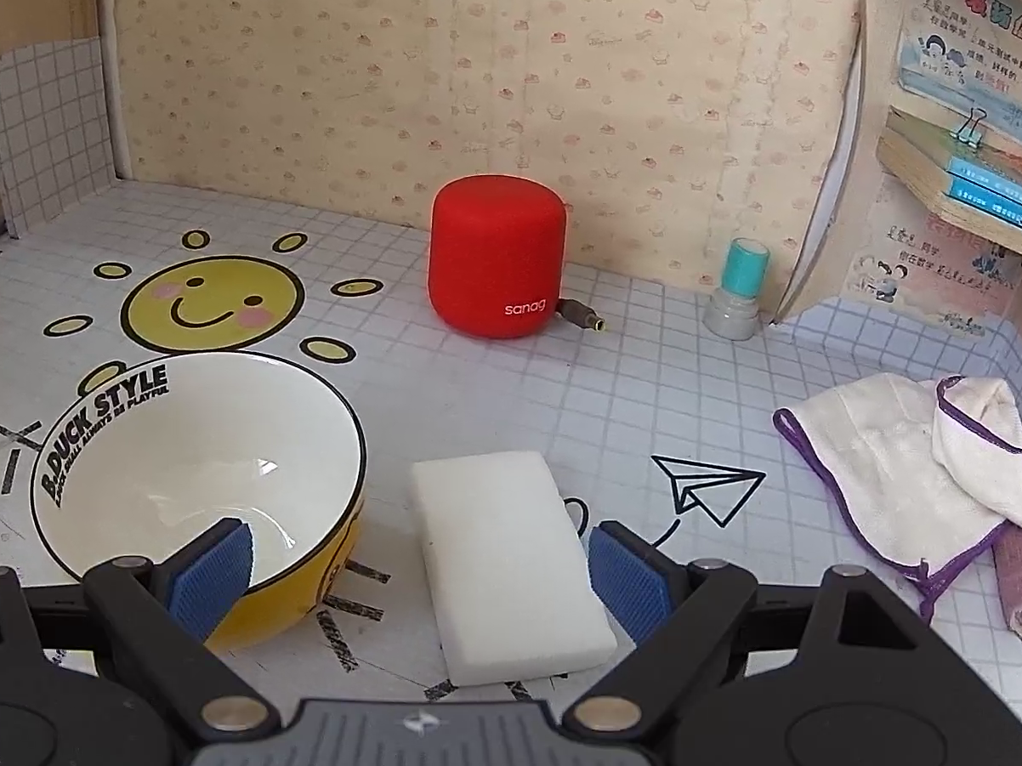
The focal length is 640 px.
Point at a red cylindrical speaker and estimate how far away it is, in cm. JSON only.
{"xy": [497, 258], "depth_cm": 33.7}
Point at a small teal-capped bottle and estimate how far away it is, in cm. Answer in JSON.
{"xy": [738, 287], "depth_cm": 37.4}
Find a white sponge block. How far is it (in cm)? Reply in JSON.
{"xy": [508, 555], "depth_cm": 23.0}
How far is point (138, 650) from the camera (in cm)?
6.4
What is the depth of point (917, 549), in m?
0.235
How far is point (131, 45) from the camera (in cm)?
47.1
